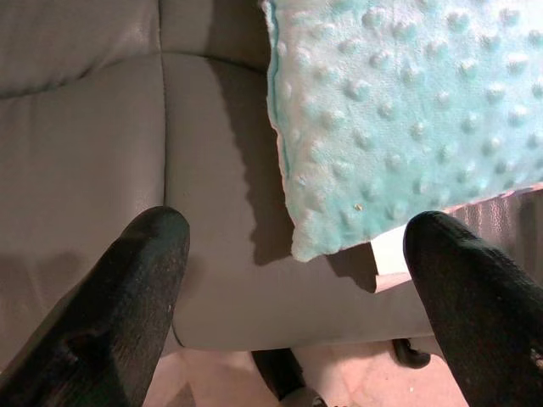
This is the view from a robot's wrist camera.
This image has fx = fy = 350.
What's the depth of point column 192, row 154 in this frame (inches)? 10.3 in
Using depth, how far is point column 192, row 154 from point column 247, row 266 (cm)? 9.4 cm
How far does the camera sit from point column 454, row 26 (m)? 0.185 m
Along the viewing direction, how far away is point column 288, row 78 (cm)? 21.0 cm
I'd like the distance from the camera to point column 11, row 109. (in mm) 258 mm
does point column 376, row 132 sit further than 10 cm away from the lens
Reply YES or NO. YES
